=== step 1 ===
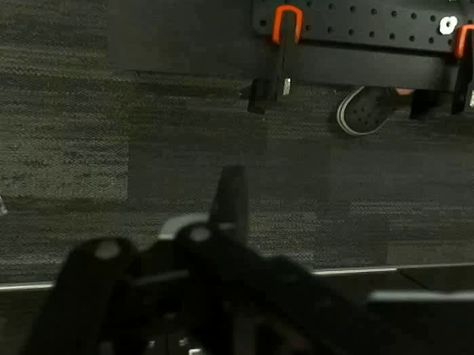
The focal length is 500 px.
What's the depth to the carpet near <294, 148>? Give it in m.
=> around 1.42 metres
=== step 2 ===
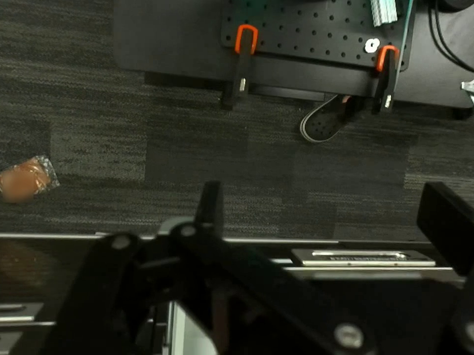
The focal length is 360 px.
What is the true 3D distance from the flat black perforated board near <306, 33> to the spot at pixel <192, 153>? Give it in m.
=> around 0.85 metres
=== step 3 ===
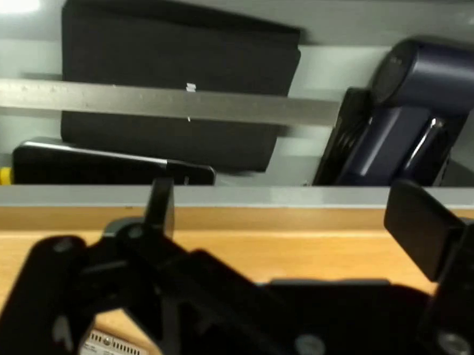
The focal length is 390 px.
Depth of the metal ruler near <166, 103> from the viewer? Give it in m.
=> around 0.34 metres
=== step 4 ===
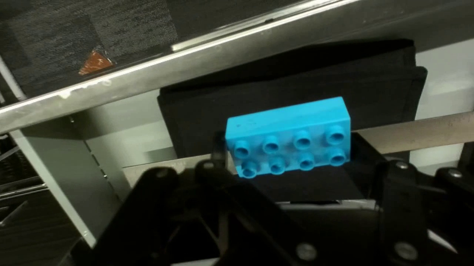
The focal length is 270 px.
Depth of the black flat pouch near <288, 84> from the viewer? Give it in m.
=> around 0.20 metres
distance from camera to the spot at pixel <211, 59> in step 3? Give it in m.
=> around 0.33 metres
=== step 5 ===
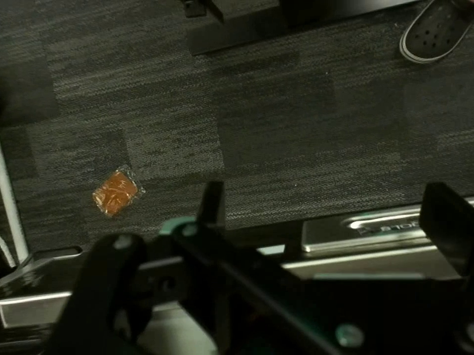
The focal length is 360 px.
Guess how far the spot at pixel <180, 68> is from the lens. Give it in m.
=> around 1.14 metres
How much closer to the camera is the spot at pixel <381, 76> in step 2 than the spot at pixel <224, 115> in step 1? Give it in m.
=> 0.78 metres
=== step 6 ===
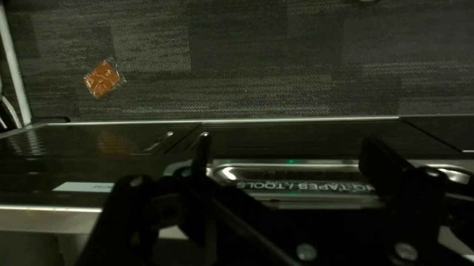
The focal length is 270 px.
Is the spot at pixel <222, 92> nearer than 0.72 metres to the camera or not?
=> no
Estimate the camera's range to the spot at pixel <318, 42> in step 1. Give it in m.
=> around 0.57 metres
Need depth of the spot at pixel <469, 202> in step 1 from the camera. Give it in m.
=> around 1.56 metres
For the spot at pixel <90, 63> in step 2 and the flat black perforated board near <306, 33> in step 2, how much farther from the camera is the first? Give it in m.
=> around 0.68 metres
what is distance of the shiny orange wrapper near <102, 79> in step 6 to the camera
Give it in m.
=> around 1.15 metres
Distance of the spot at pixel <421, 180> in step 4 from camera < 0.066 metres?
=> no
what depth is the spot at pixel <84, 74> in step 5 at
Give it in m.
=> around 1.21 metres
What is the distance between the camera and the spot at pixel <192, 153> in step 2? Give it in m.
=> around 1.36 metres
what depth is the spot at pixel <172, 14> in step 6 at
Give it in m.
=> around 1.04 metres
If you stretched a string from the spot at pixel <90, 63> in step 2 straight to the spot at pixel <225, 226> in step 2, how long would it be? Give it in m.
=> around 0.75 metres
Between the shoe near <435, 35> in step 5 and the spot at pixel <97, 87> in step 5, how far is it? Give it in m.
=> around 1.03 metres
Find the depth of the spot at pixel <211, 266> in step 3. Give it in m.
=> around 0.09 metres
